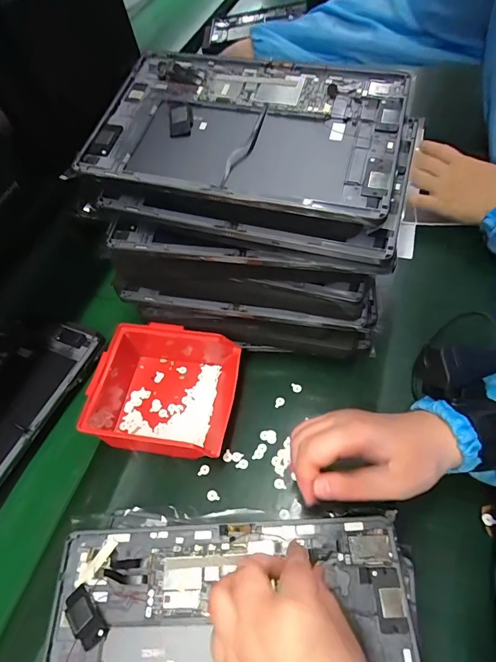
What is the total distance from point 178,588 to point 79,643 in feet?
0.250

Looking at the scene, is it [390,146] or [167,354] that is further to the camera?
[167,354]

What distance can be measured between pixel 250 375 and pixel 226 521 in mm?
161

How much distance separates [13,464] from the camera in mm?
398

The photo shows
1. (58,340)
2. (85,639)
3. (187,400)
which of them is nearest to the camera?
(85,639)

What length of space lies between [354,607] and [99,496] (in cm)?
24.8

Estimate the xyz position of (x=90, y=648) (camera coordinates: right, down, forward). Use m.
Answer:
(-0.111, 0.224, 0.271)

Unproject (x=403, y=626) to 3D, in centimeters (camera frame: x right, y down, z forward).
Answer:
(10.5, 19.9, 25.9)

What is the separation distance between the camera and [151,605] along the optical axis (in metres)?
0.282

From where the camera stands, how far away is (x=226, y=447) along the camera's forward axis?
395 mm

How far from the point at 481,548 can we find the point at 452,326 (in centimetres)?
20.4

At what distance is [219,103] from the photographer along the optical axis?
1.121 ft

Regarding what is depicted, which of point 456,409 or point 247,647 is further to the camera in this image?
point 456,409

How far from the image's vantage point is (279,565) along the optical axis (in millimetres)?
259

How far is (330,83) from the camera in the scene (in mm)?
335

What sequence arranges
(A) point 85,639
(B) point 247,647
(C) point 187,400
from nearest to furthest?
(B) point 247,647 < (A) point 85,639 < (C) point 187,400

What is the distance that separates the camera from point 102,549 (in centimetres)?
30.6

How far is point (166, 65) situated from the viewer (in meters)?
0.365

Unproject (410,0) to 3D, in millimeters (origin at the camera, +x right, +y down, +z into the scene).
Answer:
(218, -443, 516)

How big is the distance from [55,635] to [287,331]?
30.8 centimetres

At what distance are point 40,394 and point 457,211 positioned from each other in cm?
55.9

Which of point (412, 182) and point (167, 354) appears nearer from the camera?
point (167, 354)

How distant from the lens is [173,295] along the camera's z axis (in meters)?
0.397
